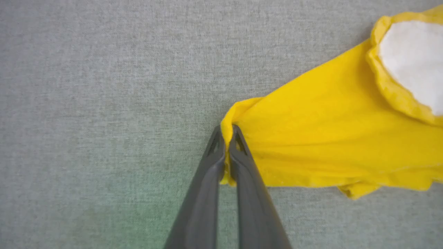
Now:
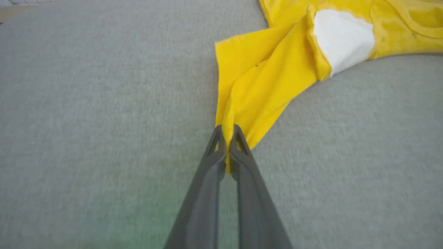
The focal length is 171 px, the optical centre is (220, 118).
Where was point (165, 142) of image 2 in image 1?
[167, 9]
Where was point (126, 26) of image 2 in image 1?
out of view
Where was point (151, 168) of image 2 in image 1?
[153, 34]
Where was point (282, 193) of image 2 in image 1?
[294, 64]
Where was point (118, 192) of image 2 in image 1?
[119, 56]
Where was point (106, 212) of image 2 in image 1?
[109, 75]
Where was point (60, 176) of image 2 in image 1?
[61, 44]
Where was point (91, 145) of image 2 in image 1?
[89, 13]
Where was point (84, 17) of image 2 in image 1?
out of view
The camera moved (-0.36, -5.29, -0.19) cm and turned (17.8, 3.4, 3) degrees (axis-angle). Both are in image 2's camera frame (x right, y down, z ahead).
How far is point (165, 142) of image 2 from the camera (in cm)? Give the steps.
Same point in image 1: (167, 9)
Lens distortion: small
Corrected for the turn = (167, 9) rotated by (-17.8, -3.4, -3) degrees = (159, 74)
Shift in y = 74 − 142 = -68 px
Pixels from centre = 74 − 118 = -44 px
Depth = (focal length × move down − pixels from centre × move ahead) / shift = (171 × (-5.29) − (-44) × (-0.19)) / (-68) = (-904.59 − 8.36) / (-68) = -912.95 / (-68) = 13.4 cm
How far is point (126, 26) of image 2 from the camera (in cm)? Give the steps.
Same point in image 1: out of view, so can't triangulate
Depth ≈ 19.7 cm
